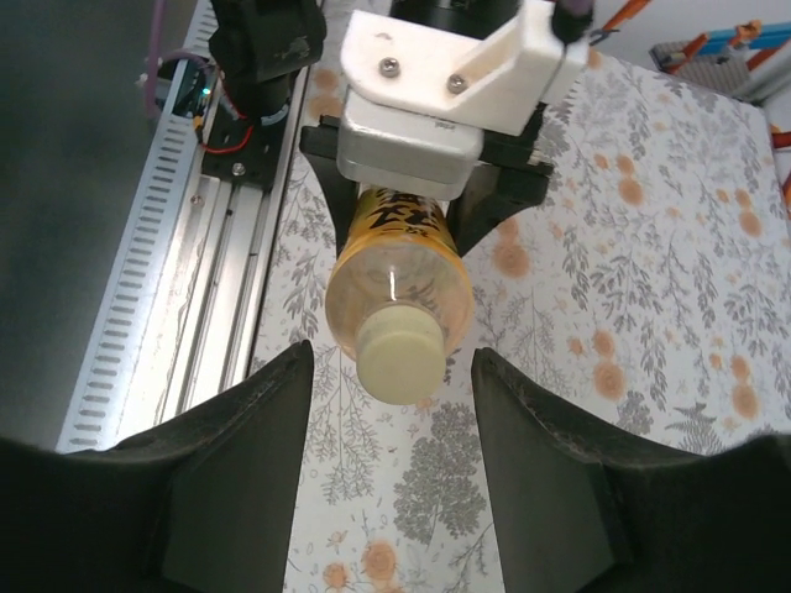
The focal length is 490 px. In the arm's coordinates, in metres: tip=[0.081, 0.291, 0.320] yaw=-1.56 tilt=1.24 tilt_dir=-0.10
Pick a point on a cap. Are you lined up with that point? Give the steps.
Cap: pixel (398, 352)
Where the gripper would land if lowered straight down: (385, 362)
Offset right in the picture ≈ 0.003 m
Offset up in the picture ≈ 0.003 m
Picture right, in the arm's axes = (cos(yaw), sin(yaw)) = (cos(-1.56), sin(-1.56)) = (0.011, -1.000)
Picture up, in the arm's axes = (-sin(yaw), cos(yaw)) = (1.000, 0.011)
Move = offset right * picture right + offset up * picture up = 0.003 * (0.011, -1.000) + 0.003 * (1.000, 0.011) = (0.003, -0.003) m
Target = tip + move = (0.081, 0.291) + (0.003, -0.003) = (0.084, 0.288) m
Distance to move = sqrt(0.003^2 + (-0.003)^2) = 0.004 m
Lined up (within 0.02 m)? 0.004 < 0.02, so yes
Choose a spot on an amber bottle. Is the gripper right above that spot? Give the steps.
Amber bottle: pixel (401, 279)
Where the gripper would land if lowered straight down: (385, 362)
Offset right in the picture ≈ 0.009 m
Offset up in the picture ≈ 0.036 m
Picture right, in the arm's axes = (cos(yaw), sin(yaw)) = (cos(-1.56), sin(-1.56)) = (0.011, -1.000)
Picture up, in the arm's axes = (-sin(yaw), cos(yaw)) = (1.000, 0.011)
Move = offset right * picture right + offset up * picture up = 0.009 * (0.011, -1.000) + 0.036 * (1.000, 0.011) = (0.036, -0.009) m
Target = tip + move = (0.081, 0.291) + (0.036, -0.009) = (0.117, 0.282) m
Distance to move = sqrt(0.036^2 + (-0.009)^2) = 0.037 m
Lined up (within 0.02 m)? 0.037 >= 0.02, so no
